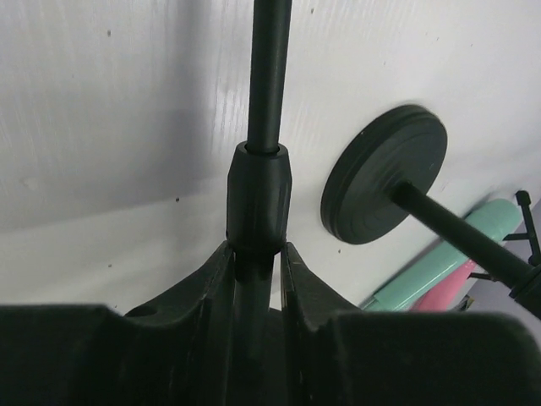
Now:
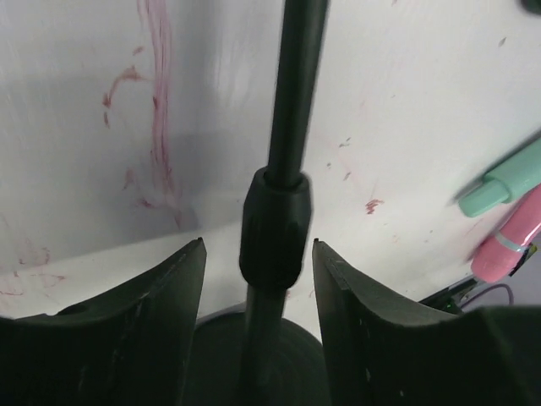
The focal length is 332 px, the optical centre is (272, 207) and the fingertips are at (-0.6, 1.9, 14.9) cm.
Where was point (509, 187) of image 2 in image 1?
[385, 308]
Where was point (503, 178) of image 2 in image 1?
[381, 300]
